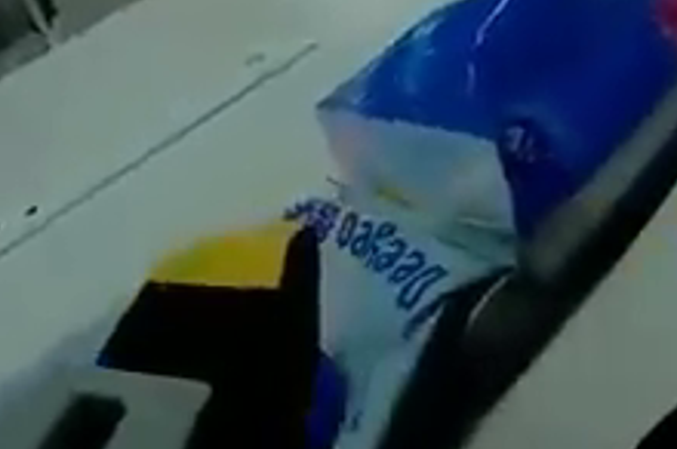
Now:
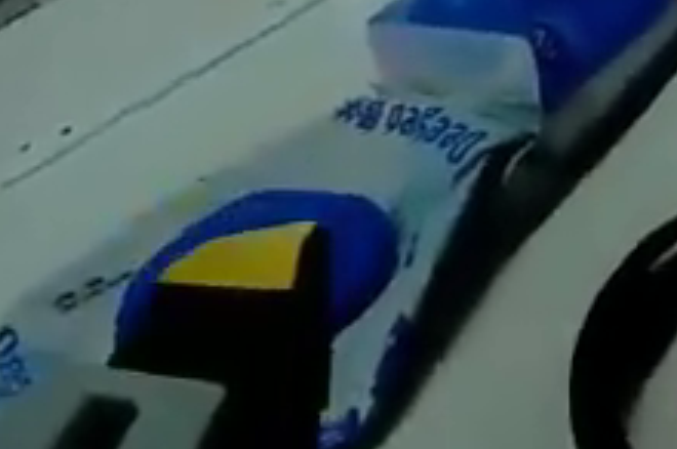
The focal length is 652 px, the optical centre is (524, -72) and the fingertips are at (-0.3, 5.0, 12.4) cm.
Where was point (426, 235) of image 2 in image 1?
[373, 393]
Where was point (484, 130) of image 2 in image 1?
[443, 266]
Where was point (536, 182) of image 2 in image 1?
[518, 317]
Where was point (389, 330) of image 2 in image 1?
out of view
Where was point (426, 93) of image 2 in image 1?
[387, 200]
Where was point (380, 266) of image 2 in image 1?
[326, 418]
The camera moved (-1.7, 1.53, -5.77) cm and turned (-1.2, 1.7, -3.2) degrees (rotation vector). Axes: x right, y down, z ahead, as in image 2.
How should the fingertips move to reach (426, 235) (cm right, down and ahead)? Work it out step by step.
Match in image 1: (373, 393)
Lens distortion: too large to triangulate
Depth by eye ≈ 18.7 cm
Right of the camera ≈ -3.1 cm
Down from the camera ≈ 9.6 cm
Offset = (right, down, depth) − fingertips = (-3.1, 9.6, 18.7) − (-0.3, 5.0, 12.4) = (-2.8, 4.6, 6.3) cm
Between the fingers? no
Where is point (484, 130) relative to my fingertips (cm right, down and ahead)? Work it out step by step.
Match in image 1: (443, 266)
Lens distortion: too large to triangulate
Depth by eye ≈ 21.7 cm
Right of the camera ≈ -1.4 cm
Down from the camera ≈ 7.0 cm
Offset = (right, down, depth) − fingertips = (-1.4, 7.0, 21.7) − (-0.3, 5.0, 12.4) = (-1.1, 2.0, 9.3) cm
Between the fingers? no
